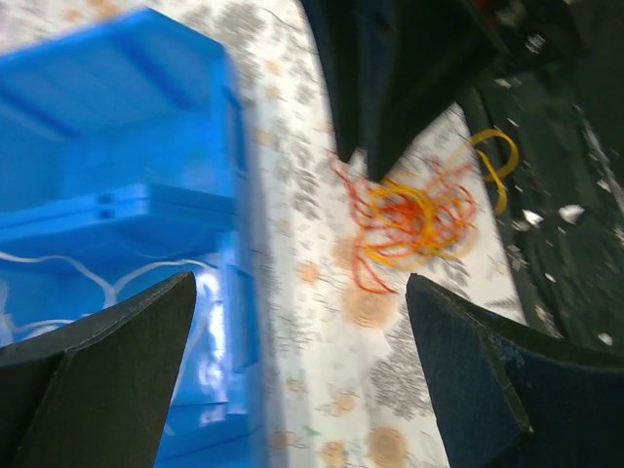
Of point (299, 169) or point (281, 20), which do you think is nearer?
point (299, 169)

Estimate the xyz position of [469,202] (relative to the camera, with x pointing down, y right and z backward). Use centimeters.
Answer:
(-2.8, 13.1, -30.2)

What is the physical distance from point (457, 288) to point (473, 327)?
0.213 metres

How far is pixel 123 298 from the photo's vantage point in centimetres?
35.2

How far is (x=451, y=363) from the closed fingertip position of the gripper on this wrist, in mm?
64

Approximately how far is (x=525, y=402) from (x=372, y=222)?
25.0 cm

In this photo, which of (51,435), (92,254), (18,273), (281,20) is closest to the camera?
(51,435)

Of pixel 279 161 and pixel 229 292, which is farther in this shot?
pixel 279 161

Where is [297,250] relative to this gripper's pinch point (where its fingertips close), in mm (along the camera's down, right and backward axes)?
(-7, -4, -177)

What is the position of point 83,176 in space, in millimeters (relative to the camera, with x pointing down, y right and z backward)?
(-63, -231, -396)

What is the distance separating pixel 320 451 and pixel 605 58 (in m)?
0.381

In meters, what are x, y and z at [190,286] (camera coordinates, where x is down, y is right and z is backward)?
(0.018, -0.043, -0.145)

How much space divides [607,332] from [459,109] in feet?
0.660

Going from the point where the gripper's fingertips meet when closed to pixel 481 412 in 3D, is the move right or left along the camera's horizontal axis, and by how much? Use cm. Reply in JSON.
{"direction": "right", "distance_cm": 4.2}

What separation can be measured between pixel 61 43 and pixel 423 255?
0.326 m

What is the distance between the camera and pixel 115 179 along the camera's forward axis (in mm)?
386

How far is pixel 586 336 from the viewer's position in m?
0.266

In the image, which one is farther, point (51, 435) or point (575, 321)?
point (575, 321)

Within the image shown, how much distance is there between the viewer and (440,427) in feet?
0.371

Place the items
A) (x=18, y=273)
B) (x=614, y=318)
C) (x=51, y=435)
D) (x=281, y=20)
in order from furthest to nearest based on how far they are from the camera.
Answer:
1. (x=281, y=20)
2. (x=18, y=273)
3. (x=614, y=318)
4. (x=51, y=435)

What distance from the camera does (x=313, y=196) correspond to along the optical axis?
13.16 inches

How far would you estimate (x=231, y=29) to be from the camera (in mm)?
399

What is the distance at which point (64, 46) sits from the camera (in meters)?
0.292

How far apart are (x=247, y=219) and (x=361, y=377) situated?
0.500 feet

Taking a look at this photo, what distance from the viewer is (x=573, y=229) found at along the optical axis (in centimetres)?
28.3

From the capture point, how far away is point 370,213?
31.9 centimetres

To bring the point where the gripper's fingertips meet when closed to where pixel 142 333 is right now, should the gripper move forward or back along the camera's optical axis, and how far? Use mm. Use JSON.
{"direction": "back", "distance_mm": 49}
